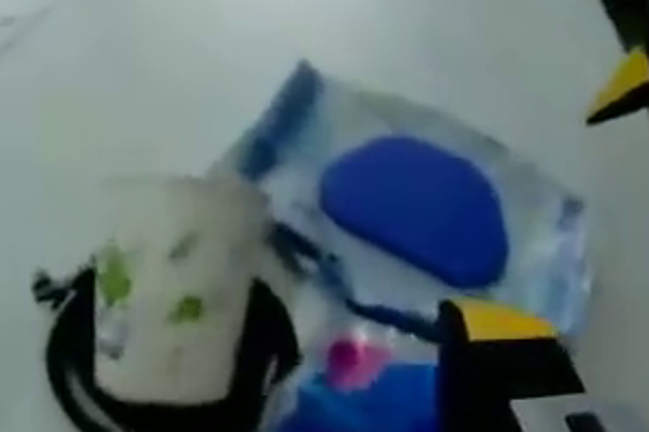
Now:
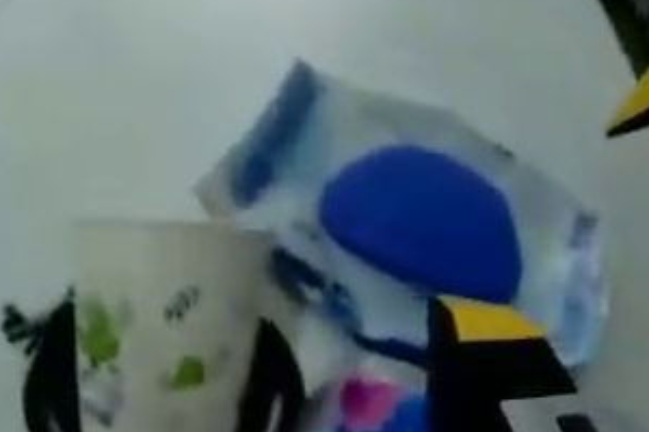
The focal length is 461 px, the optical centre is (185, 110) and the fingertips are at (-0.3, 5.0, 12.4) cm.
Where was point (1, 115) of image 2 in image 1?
[34, 116]
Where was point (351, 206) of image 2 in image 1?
[348, 189]
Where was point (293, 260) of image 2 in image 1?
[292, 234]
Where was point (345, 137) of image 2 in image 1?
[344, 128]
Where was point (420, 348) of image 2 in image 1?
[407, 316]
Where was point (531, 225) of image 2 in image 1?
[517, 209]
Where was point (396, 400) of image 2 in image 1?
[384, 363]
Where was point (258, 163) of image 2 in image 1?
[264, 147]
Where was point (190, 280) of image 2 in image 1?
[196, 227]
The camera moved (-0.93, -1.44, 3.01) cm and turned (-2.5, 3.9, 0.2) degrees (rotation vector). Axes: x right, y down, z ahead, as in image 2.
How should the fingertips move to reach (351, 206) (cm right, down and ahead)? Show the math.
Match in image 1: (348, 189)
Lens distortion: small
Corrected for the turn = (348, 189) rotated by (2.5, -3.9, -0.2) degrees = (313, 166)
Disparity in y = 166 - 206 = -40 px
Pixels from centre = 166 - 110 = 56 px
Depth = (focal length * move down - pixels from centre * move ahead) / disparity = (461 * (-1.44) - 56 * 3.01) / (-40) = (-663.84 - 168.56) / (-40) = -832.4 / (-40) = 20.8 cm
Right of the camera ≈ 8.0 cm
Down from the camera ≈ 4.6 cm
Offset = (right, down, depth) - fingertips = (8.0, 4.6, 20.8) - (-0.3, 5.0, 12.4) = (8.3, -0.4, 8.4) cm
Between the fingers? no
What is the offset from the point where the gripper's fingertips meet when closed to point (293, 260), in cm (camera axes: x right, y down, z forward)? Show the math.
Match in image 1: (292, 234)
Lens distortion: small
Corrected for the turn = (292, 234) rotated by (2.5, -3.9, -0.2) degrees = (259, 211)
Disparity in y = 211 - 260 = -49 px
Pixels from centre = 211 - 110 = 101 px
Depth = (focal length * move down - pixels from centre * move ahead) / disparity = (461 * (-1.44) - 101 * 3.01) / (-49) = (-663.84 - 304.01) / (-49) = -967.85 / (-49) = 19.8 cm
Right of the camera ≈ 4.9 cm
Down from the camera ≈ 6.8 cm
Offset = (right, down, depth) - fingertips = (4.9, 6.8, 19.8) - (-0.3, 5.0, 12.4) = (5.2, 1.8, 7.4) cm
Between the fingers? no
